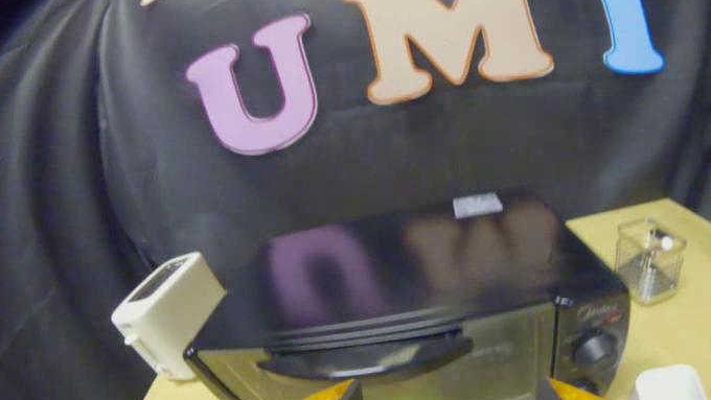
nearest to cam (the spot at [531, 111]|the spot at [633, 276]): spot at [633, 276]
nearest to cam (the black toaster oven at [422, 322]|the white boxy appliance at [166, 311]): black toaster oven
nearest to cam (the spot at [618, 111]|the dark curved handle at [365, 356]): dark curved handle at [365, 356]
nearest to cam (the spot at [566, 290]|the spot at [563, 118]): spot at [566, 290]
